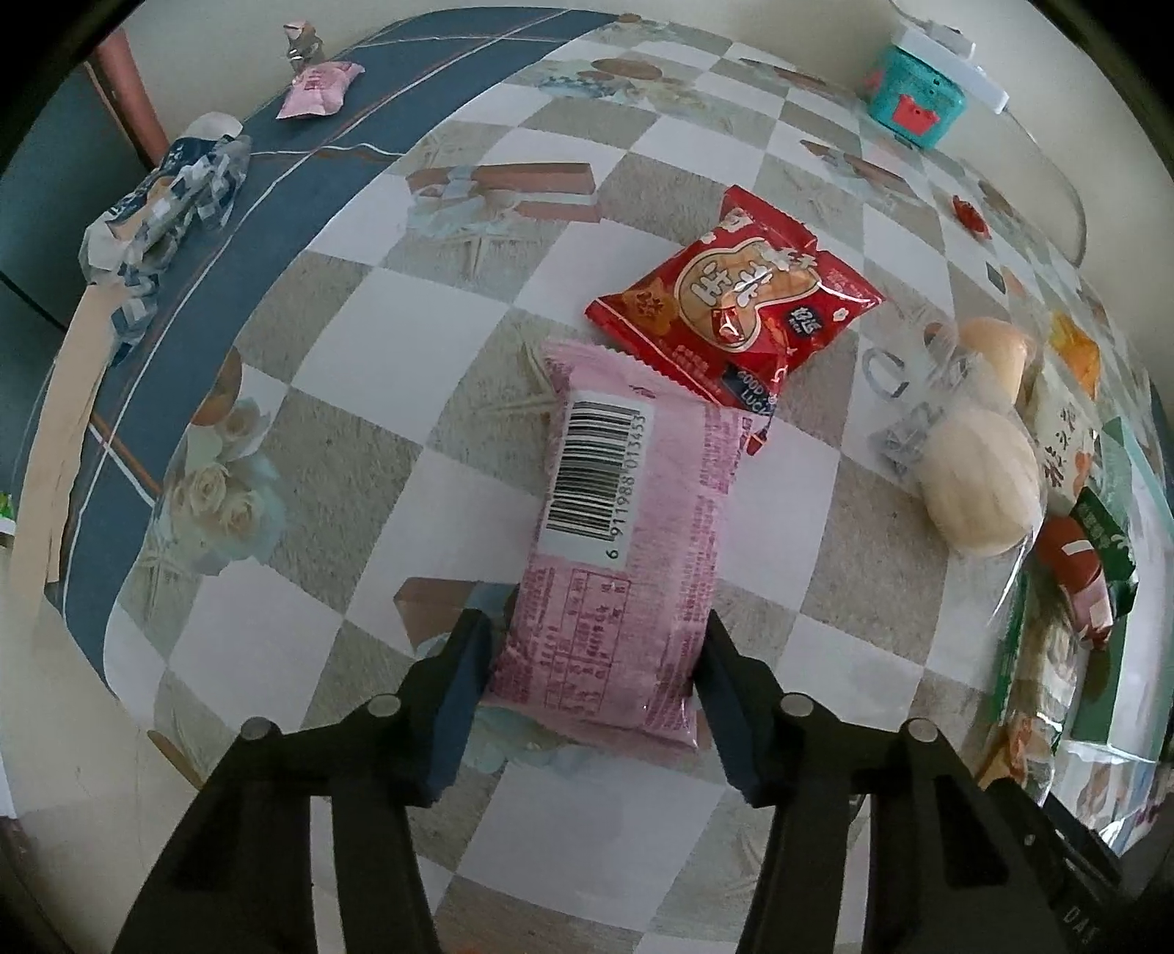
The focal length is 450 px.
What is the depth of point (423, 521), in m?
0.134
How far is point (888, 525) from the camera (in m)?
0.141
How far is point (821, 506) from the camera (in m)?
0.141
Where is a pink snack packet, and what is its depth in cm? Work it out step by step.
Location: (601, 650)
Edges: (536, 534), (715, 565)
Size in pixels = sqrt((715 - 536)^2 + (565 - 534)^2) = 182 px
True size: about 4.1 cm
Distance = focal length * true size / size in pixels = 450 * 4.1 / 182 = 10.1 cm
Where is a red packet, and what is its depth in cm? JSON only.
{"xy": [752, 299], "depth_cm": 12.3}
